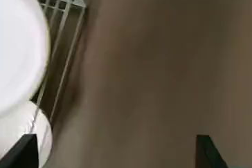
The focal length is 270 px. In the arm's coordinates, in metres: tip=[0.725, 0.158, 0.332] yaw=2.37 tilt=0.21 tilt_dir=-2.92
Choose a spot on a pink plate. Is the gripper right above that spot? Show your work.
Pink plate: at (10, 137)
Going straight down, the gripper lands at: (109, 89)
Gap right in the picture ≈ -0.144 m
Gap up in the picture ≈ -0.062 m
Picture right, in the arm's axes = (cos(yaw), sin(yaw)) = (cos(2.37), sin(2.37)) = (-0.717, 0.697)
Picture up, in the arm's axes = (-sin(yaw), cos(yaw)) = (-0.697, -0.717)
Move = gap right · picture right + gap up · picture up = -0.144 · (-0.717, 0.697) + (-0.062) · (-0.697, -0.717) = (0.146, -0.056) m
New position = tip + move = (0.725, 0.158) + (0.146, -0.056) = (0.871, 0.102) m
Distance to move = √(0.146² + (-0.056)²) = 0.156 m
Lined up (within 0.02 m)? 0.156 ≥ 0.02, so no
